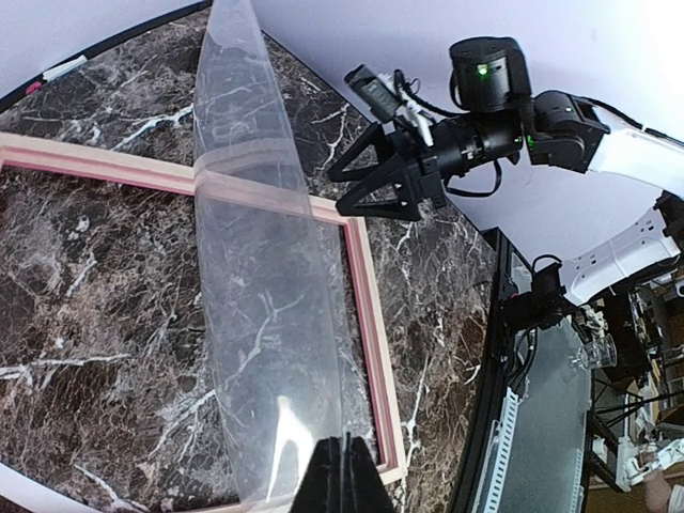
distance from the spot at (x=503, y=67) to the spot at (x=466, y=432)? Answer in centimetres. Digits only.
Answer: 46.0
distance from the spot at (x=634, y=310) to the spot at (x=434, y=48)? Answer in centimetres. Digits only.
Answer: 376.9
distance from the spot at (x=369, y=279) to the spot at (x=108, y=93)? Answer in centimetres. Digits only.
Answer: 38.5
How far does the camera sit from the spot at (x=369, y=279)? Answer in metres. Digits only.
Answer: 0.441
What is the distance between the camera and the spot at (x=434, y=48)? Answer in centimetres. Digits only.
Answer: 53.1
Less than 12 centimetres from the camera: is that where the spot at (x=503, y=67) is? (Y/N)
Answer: N
